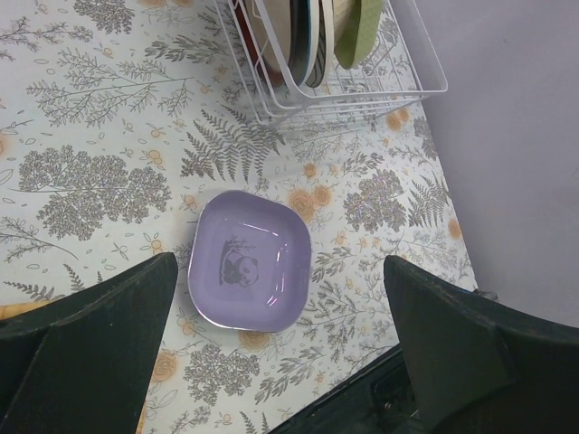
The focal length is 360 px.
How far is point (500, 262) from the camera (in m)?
0.681
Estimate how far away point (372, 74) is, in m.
0.624
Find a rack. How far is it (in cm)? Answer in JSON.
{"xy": [401, 72], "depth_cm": 67.8}
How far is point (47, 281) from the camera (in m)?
0.302
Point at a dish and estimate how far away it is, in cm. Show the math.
Pixel: (250, 264)
Edges: (243, 328), (257, 196)
Apparent size = √((257 − 243)² + (328 − 196)²) = 133 px
Physical size ≈ 14.5 cm
Distance from the camera = focal length × physical size / apparent size = 360 × 14.5 / 133 = 39.2 cm
